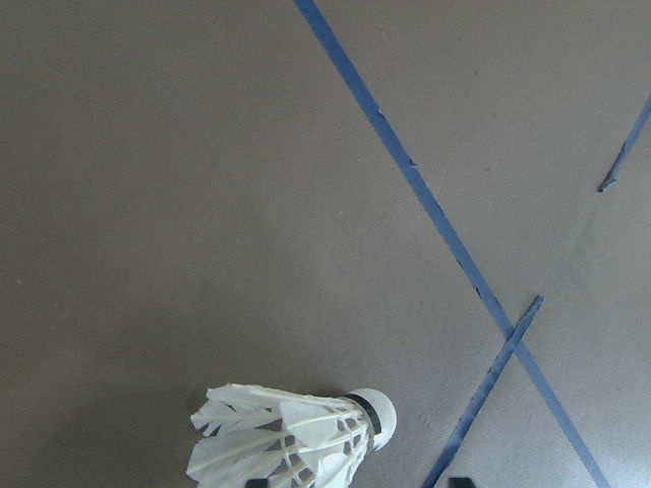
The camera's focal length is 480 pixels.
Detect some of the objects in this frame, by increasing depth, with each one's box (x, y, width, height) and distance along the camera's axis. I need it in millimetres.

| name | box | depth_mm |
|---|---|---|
| blue tape strip | [295, 0, 314, 488] | 226 |
| blue tape strip | [597, 96, 54, 96] | 375 |

